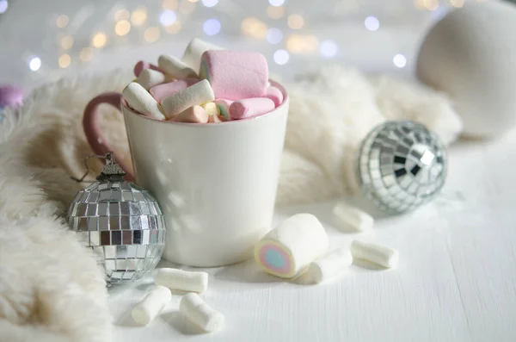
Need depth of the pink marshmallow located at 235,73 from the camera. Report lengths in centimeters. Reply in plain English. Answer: The pink marshmallow located at 235,73 lies at roughly 55.0 centimeters from the camera.
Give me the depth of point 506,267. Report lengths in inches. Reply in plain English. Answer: The camera is separated from point 506,267 by 22.6 inches.
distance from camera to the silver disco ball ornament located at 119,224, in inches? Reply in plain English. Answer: The camera sees the silver disco ball ornament located at 119,224 at a depth of 20.8 inches.
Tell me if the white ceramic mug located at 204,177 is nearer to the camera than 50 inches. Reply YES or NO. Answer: YES
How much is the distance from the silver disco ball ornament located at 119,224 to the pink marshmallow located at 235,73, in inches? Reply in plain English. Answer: Going straight from the silver disco ball ornament located at 119,224 to the pink marshmallow located at 235,73 covers 4.3 inches.
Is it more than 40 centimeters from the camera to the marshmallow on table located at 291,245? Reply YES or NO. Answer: YES
